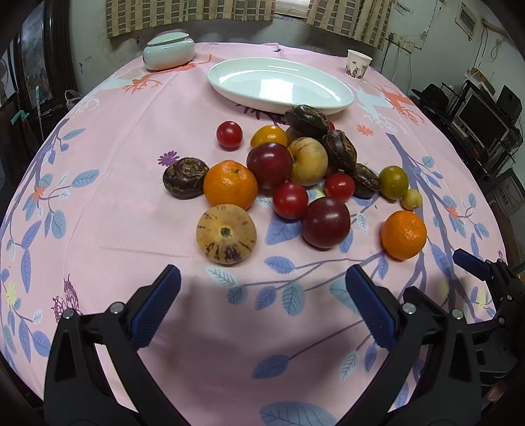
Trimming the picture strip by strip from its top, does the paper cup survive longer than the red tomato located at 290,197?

no

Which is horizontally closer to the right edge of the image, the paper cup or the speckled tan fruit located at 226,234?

the paper cup

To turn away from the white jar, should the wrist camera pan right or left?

right

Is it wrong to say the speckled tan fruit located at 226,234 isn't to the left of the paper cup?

yes

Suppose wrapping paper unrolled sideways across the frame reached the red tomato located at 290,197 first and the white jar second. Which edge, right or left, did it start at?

right

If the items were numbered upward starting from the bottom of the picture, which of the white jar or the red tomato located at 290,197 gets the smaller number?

the red tomato

